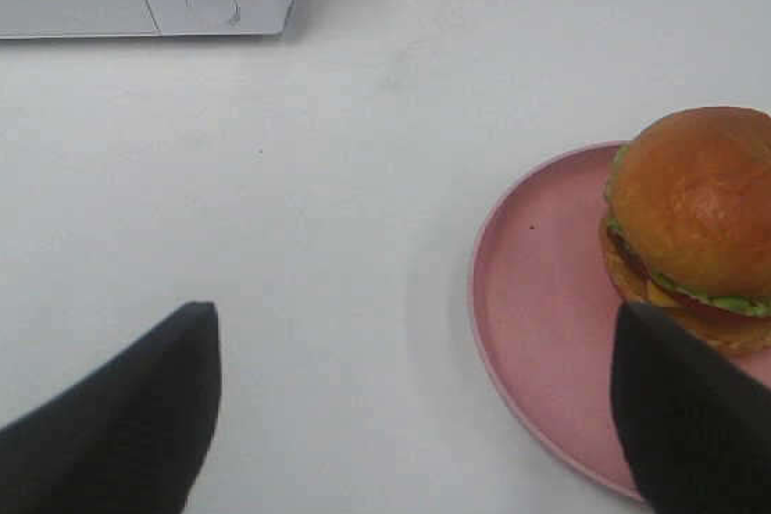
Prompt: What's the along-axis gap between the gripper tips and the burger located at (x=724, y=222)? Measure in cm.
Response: About 17.8 centimetres.

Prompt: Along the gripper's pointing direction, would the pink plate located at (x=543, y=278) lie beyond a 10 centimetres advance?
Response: Yes.

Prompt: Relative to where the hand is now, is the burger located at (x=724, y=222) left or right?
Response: Right.

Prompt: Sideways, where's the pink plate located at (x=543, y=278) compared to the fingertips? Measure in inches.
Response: 3.0 inches to the right.

